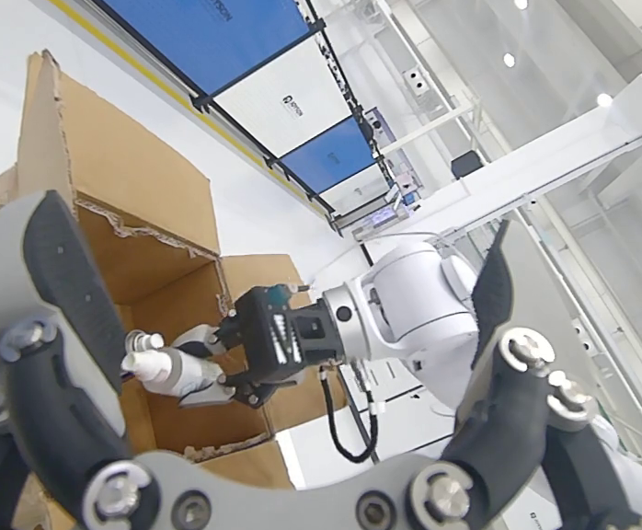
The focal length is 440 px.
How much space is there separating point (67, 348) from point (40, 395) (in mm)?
10

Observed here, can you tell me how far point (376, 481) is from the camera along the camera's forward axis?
67mm

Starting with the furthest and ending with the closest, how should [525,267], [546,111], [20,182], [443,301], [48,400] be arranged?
1. [546,111]
2. [443,301]
3. [20,182]
4. [525,267]
5. [48,400]

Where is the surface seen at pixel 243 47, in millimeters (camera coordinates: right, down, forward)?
(-516, -1467, 2769)

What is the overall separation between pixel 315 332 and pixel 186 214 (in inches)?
10.19

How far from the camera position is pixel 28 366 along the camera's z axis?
76mm

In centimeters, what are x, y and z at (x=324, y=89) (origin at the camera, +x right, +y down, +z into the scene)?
(3.7, -146.7, 354.9)

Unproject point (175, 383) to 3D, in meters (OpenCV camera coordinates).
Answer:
(-0.126, 0.103, 0.386)

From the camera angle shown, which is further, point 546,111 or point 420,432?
point 546,111

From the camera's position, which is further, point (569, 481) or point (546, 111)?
point (546, 111)

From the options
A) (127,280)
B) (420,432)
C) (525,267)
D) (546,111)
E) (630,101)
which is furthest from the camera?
(546,111)

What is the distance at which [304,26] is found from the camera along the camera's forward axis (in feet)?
9.291

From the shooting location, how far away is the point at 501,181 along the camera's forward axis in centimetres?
517.7

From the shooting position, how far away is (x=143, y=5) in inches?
85.53

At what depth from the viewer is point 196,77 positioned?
9.364ft

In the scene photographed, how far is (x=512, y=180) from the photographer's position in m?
5.146

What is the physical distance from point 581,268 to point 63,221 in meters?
7.738

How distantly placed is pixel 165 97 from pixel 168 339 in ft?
8.085

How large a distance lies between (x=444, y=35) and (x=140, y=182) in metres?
7.913

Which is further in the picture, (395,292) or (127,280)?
(127,280)

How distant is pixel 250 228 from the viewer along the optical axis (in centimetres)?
309.3

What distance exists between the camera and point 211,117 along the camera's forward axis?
325.3cm

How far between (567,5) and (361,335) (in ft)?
22.378
